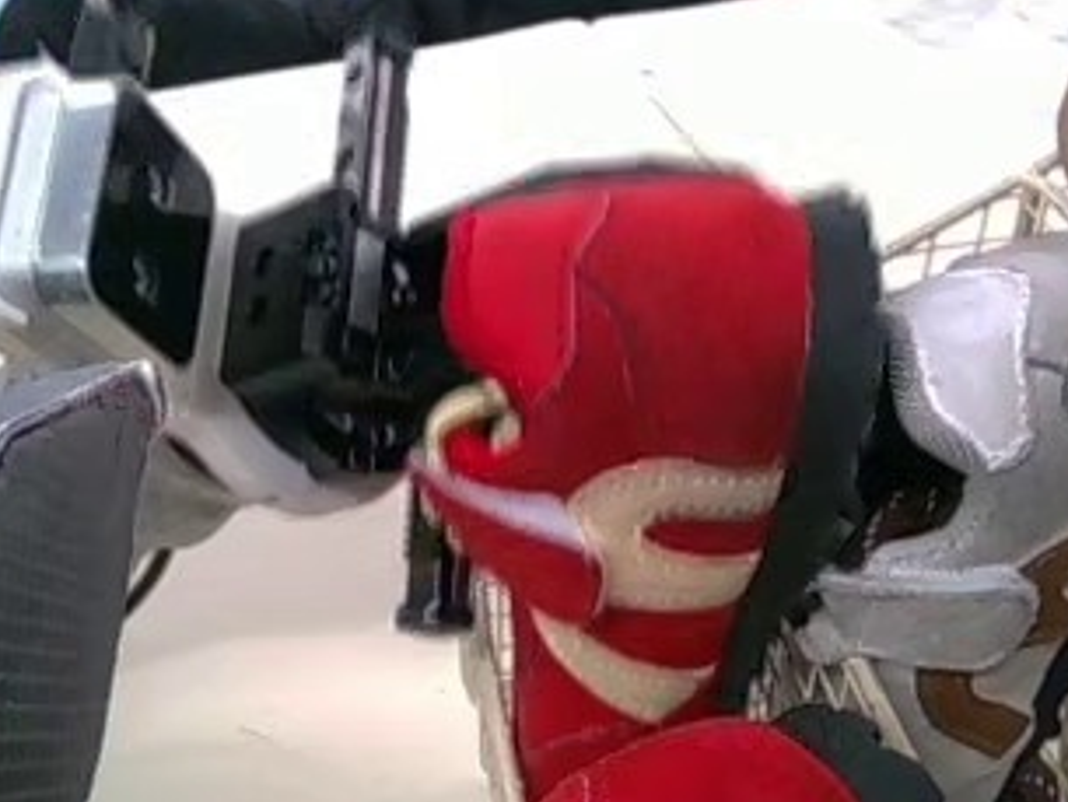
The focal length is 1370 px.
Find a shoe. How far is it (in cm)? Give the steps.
Position in the image: (646, 471)
Edge pixels: (419, 456), (849, 520)
Apparent size = √((849 - 419)² + (520 - 456)²) = 435 px
Real size ≈ 6.8 cm
Depth = focal length × real size / apparent size = 1370 × 6.8 / 435 = 21.4 cm
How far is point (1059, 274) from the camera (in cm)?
22.0
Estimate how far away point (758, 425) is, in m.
0.201
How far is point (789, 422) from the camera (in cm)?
20.1
